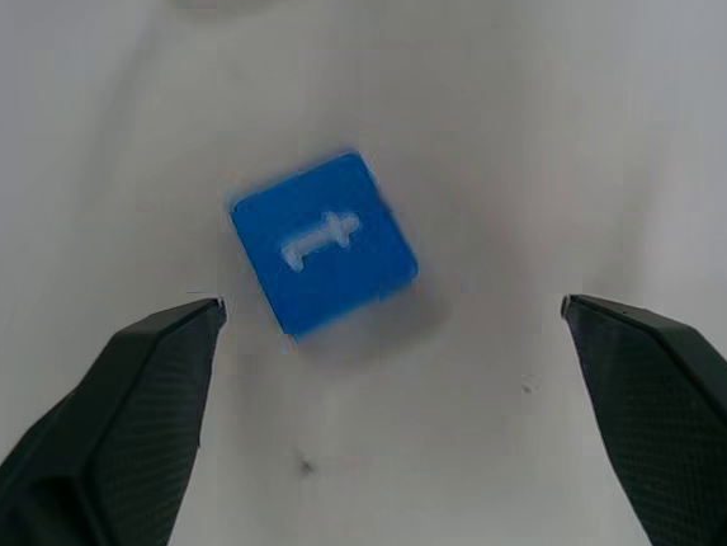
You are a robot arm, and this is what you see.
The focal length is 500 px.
> Which has more distance from the camera: the spot at pixel (297, 285) or the spot at pixel (127, 60)? Use a full sentence.
Given the spot at pixel (127, 60) and the spot at pixel (297, 285), the farther one from the lens is the spot at pixel (127, 60).
> Which has more distance from the camera: the spot at pixel (651, 377) or the spot at pixel (430, 325)? Use a full sentence.
Given the spot at pixel (430, 325) and the spot at pixel (651, 377), the farther one from the lens is the spot at pixel (430, 325).
> For this image, determine the depth of the spot at pixel (345, 192). Use a full sentence.
The spot at pixel (345, 192) lies at roughly 11.1 cm from the camera.
> The spot at pixel (651, 377) and the spot at pixel (297, 285): distance? Use a full sentence.
In the real scene, the spot at pixel (651, 377) and the spot at pixel (297, 285) are separated by 6.6 cm, point to point.
> I'd like to know the distance between the spot at pixel (348, 455) and the spot at pixel (335, 292). Use a full sentence.
distance from the spot at pixel (348, 455) to the spot at pixel (335, 292) is roughly 3.5 cm
> How far off is the spot at pixel (348, 455) from whoever took this picture? Use a full sentence.
Looking through the camera, the spot at pixel (348, 455) is about 10.7 cm away.
> What is the true 3D distance from the spot at pixel (127, 60) to the spot at pixel (430, 325)? Use a full sentence.
The estimated distance from the spot at pixel (430, 325) to the spot at pixel (127, 60) is 11.0 cm.
> Depth estimate for the spot at pixel (335, 292), please. Use a full sentence.
In camera coordinates, the spot at pixel (335, 292) has a depth of 10.5 cm.
